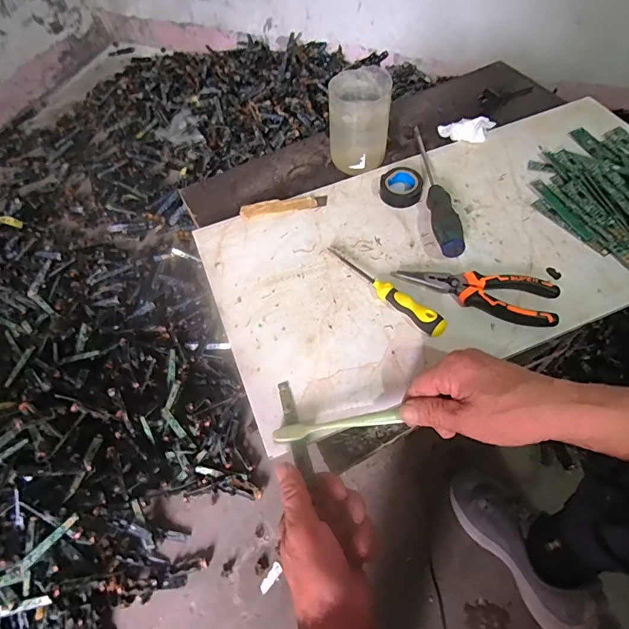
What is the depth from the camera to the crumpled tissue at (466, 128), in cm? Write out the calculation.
Edges: (437, 132), (496, 124)
Real span across the view ≈ 8.1 cm
Span in pixels = √((496 - 437)² + (132 - 124)²) = 60 px
Focal length ≈ 420 px
Distance from the camera = focal length × real span / span in pixels = 420 × 8.1 / 60 = 56.7 cm
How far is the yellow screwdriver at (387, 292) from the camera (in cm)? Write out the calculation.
Edges: (328, 247), (442, 333)
Real span across the view ≈ 15.3 cm
Span in pixels = √((442 - 328)² + (333 - 247)²) = 143 px
Distance from the camera = focal length × real span / span in pixels = 420 × 15.3 / 143 = 44.9 cm
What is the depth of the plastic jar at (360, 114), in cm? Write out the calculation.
Edges: (360, 67), (360, 174)
Real span across the view ≈ 13.7 cm
Span in pixels = 174 - 67 = 107 px
Distance from the camera = focal length × real span / span in pixels = 420 × 13.7 / 107 = 53.8 cm
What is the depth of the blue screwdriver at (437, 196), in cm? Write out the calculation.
Edges: (414, 128), (465, 249)
Real span across the view ≈ 16.3 cm
Span in pixels = √((465 - 414)² + (249 - 128)²) = 131 px
Distance from the camera = focal length × real span / span in pixels = 420 × 16.3 / 131 = 52.3 cm
